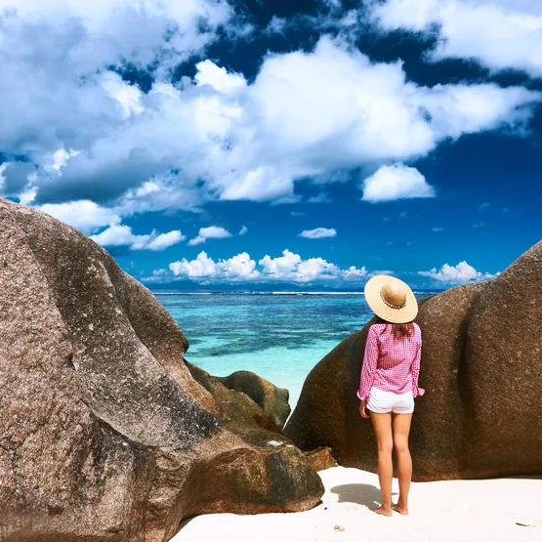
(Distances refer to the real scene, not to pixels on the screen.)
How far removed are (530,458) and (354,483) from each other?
1756 mm

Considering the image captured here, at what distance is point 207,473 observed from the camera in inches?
169

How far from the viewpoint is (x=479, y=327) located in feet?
16.8

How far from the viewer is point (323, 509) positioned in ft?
14.9

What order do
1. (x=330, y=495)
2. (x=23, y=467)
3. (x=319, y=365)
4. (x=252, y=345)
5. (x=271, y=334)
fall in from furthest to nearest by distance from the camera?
(x=271, y=334) > (x=252, y=345) > (x=319, y=365) > (x=330, y=495) > (x=23, y=467)

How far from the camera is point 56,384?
312cm

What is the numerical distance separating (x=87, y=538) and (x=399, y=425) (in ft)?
8.55

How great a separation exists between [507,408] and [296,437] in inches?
117

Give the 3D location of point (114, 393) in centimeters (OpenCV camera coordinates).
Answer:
(-127, 99, 421)

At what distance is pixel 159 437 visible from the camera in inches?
160

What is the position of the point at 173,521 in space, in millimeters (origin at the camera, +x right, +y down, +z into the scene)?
(-747, 1922, 3934)

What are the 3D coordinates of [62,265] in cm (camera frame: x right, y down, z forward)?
(-174, -5, 433)

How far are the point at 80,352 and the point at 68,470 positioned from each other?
1287 millimetres

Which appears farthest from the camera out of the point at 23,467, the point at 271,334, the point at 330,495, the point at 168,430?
the point at 271,334

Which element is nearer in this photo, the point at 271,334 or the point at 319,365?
the point at 319,365

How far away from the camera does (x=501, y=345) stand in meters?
4.93

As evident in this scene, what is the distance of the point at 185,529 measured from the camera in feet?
13.4

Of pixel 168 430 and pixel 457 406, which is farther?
pixel 457 406

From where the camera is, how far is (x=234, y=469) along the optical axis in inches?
173

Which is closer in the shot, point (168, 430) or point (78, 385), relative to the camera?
point (78, 385)

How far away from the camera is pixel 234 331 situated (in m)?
27.7

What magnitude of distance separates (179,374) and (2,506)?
9.64 feet

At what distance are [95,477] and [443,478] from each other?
3.58 m
